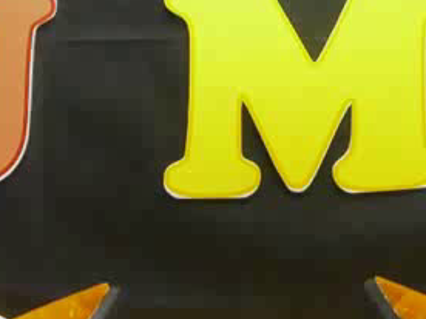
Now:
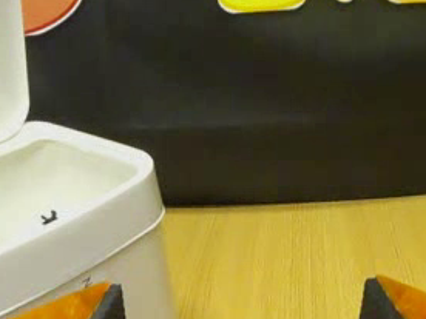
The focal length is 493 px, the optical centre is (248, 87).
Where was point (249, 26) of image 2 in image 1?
[195, 211]
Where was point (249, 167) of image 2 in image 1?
out of view
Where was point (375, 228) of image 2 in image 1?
out of view
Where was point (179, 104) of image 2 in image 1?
[114, 281]
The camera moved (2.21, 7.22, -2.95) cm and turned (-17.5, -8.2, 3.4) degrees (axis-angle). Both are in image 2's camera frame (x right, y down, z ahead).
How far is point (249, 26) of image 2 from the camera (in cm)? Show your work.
Same point in image 1: (195, 211)
Lens distortion: too large to triangulate
Depth ~ 61.8 cm
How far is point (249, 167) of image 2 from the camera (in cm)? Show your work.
Same point in image 1: out of view, so can't triangulate
Depth ~ 69.4 cm
